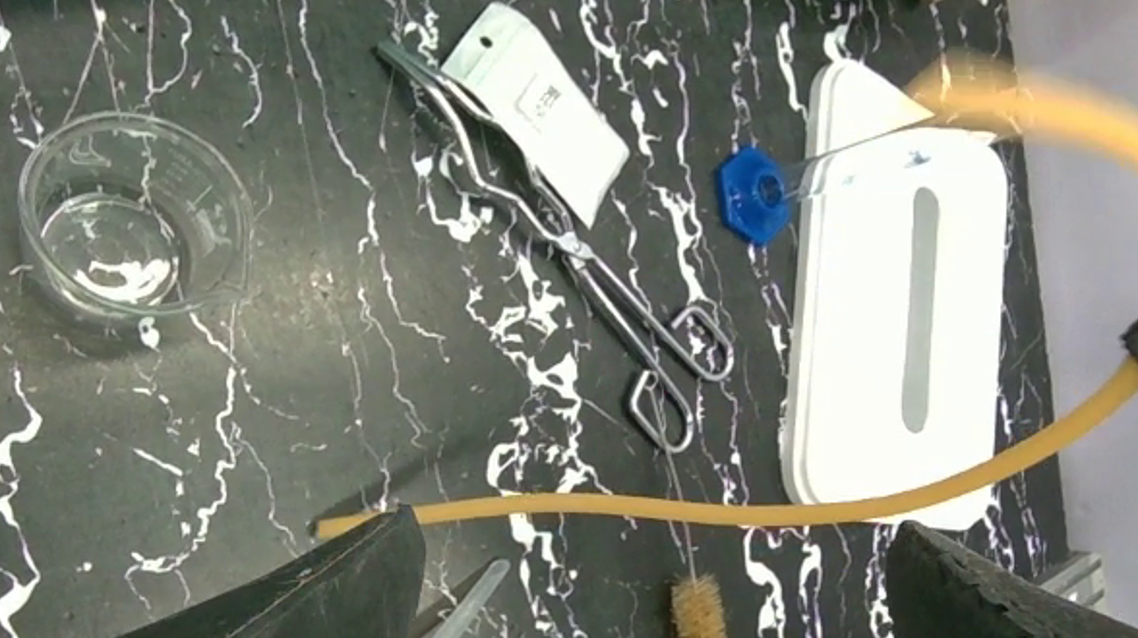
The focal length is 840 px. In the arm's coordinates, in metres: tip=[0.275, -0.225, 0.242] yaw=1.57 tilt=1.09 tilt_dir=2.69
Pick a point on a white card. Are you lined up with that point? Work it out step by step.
White card: pixel (502, 62)
Going straight down, the gripper lands at: (272, 498)
Offset right in the image ≈ 0.085 m
Offset up in the image ≈ 0.193 m
Image right, in the arm's axes = (cos(yaw), sin(yaw)) = (cos(1.57), sin(1.57)) = (0.001, 1.000)
Image up, in the arm's axes = (-sin(yaw), cos(yaw)) = (-1.000, 0.001)
Move = offset right × image right + offset up × image up = 0.085 × (0.001, 1.000) + 0.193 × (-1.000, 0.001) = (-0.193, 0.085) m
Goal = tip + move = (0.275, -0.225) + (-0.193, 0.085) = (0.082, -0.140) m
Length of the move = √((-0.193)² + 0.085²) = 0.211 m
Lined up (within 0.02 m)? 0.211 ≥ 0.02, so no
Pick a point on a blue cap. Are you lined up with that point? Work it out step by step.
Blue cap: pixel (746, 174)
Going straight down, the gripper lands at: (272, 498)
Offset right in the image ≈ 0.247 m
Offset up in the image ≈ 0.181 m
Image right, in the arm's axes = (cos(yaw), sin(yaw)) = (cos(1.57), sin(1.57)) = (0.001, 1.000)
Image up, in the arm's axes = (-sin(yaw), cos(yaw)) = (-1.000, 0.001)
Move = offset right × image right + offset up × image up = 0.247 × (0.001, 1.000) + 0.181 × (-1.000, 0.001) = (-0.181, 0.247) m
Goal = tip + move = (0.275, -0.225) + (-0.181, 0.247) = (0.094, 0.022) m
Length of the move = √((-0.181)² + 0.247²) = 0.306 m
Lined up (within 0.02 m)? 0.306 ≥ 0.02, so no
